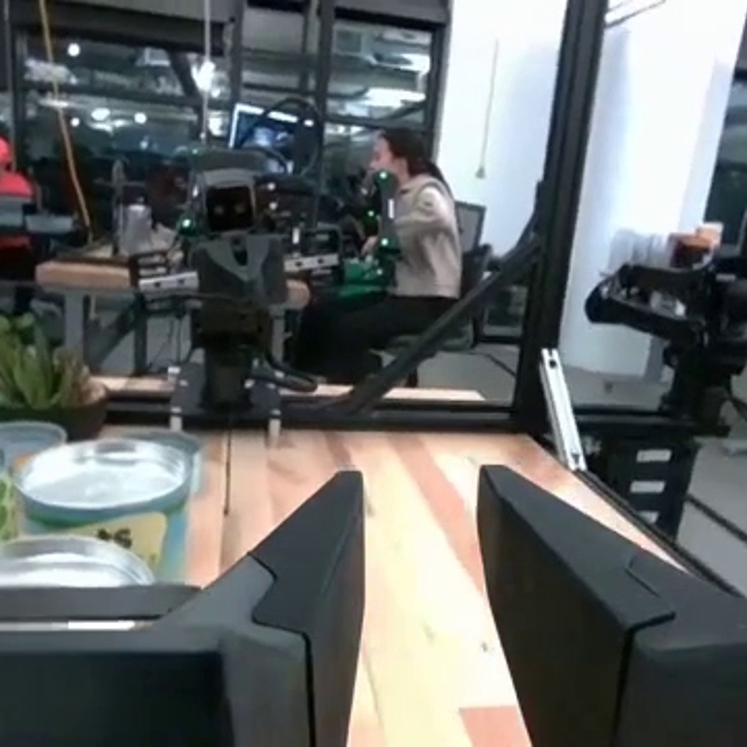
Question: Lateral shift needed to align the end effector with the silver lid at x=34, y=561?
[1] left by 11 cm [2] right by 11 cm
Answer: 1

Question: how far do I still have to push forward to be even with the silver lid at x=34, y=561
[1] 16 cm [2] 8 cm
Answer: 2

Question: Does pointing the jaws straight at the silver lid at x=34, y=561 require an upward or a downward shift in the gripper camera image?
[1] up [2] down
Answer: 2

